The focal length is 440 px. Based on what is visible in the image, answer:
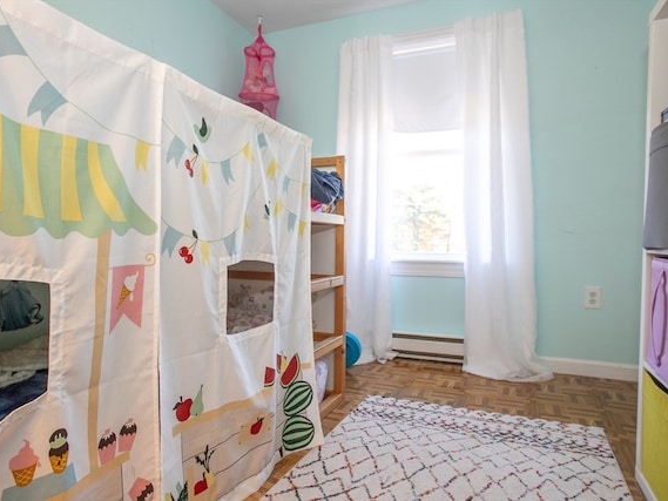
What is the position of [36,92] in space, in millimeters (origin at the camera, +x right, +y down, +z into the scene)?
(-529, -282, 781)

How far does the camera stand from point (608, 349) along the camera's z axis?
8.19ft

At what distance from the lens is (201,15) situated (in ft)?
9.11

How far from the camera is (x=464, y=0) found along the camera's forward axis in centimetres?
274

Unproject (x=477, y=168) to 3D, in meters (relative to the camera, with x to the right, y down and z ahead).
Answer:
(0.85, -0.49, 2.61)

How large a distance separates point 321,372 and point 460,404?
0.70 meters

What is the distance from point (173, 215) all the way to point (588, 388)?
2277mm

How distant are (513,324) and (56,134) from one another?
2.41 metres

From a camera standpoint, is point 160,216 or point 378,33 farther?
point 378,33

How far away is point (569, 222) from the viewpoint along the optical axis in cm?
255

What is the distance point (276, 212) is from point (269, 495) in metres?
0.89

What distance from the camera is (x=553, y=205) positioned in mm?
2574

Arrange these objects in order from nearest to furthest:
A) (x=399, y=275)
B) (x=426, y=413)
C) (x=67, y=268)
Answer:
1. (x=67, y=268)
2. (x=426, y=413)
3. (x=399, y=275)

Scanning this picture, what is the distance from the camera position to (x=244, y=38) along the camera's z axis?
3.21m

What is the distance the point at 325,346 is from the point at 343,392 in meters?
0.37

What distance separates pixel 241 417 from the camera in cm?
131

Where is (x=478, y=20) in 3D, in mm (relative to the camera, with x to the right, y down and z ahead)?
(863, -1375, 2631)

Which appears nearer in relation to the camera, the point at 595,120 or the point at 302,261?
the point at 302,261

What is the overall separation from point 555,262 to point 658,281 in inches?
52.9

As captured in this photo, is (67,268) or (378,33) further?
(378,33)

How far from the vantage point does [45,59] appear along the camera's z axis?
793 mm

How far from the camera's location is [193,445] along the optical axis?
3.73ft

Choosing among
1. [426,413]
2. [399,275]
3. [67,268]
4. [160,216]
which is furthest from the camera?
[399,275]
